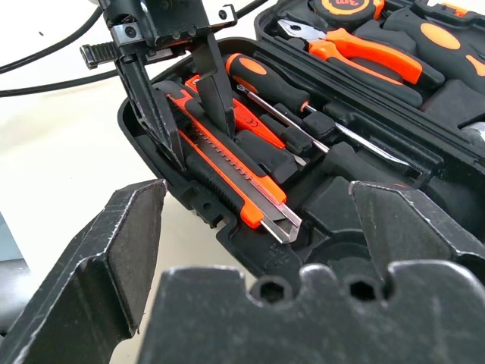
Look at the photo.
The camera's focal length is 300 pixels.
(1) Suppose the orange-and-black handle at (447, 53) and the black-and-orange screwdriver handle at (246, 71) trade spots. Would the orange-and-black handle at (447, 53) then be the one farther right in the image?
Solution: no
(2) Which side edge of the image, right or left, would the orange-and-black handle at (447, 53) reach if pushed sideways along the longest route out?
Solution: left
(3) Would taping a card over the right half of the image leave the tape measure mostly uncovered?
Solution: no
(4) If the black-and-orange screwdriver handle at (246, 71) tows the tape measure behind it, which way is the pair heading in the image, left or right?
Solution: left
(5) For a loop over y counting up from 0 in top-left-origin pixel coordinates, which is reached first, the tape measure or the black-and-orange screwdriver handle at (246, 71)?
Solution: the tape measure
